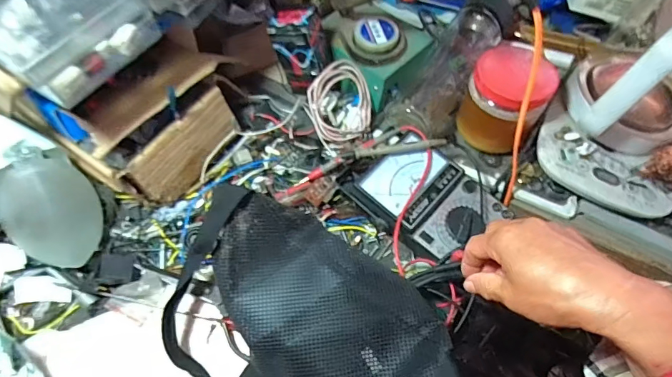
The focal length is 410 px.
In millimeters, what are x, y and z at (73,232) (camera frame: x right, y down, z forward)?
(-291, 49, 459)

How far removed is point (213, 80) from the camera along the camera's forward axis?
1.603ft

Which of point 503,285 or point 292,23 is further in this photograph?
point 292,23

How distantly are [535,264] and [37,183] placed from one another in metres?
0.461

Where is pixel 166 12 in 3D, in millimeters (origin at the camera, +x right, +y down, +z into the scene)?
(-154, -160, 377)

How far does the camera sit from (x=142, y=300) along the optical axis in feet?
1.528

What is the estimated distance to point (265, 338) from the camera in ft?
1.277

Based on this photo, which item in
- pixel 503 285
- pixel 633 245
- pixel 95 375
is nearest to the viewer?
pixel 503 285

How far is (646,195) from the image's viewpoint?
0.476 m

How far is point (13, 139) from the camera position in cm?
43.5

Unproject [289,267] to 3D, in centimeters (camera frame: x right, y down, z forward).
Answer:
(-4.7, 7.9, 41.2)

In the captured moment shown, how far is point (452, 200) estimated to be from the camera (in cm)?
48.8

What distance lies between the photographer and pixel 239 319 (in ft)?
1.296

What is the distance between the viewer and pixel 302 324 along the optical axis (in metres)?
0.392

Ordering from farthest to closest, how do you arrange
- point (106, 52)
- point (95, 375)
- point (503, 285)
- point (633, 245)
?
point (633, 245)
point (95, 375)
point (106, 52)
point (503, 285)

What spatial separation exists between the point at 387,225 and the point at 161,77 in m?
0.314

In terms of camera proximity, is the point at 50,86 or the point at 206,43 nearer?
the point at 50,86

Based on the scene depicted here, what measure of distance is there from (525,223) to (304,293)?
209 millimetres

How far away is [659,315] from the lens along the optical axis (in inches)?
10.19

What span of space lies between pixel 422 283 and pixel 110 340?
0.339m

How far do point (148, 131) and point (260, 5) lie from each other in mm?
219

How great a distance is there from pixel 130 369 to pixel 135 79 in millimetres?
318

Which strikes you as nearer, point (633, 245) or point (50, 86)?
point (50, 86)
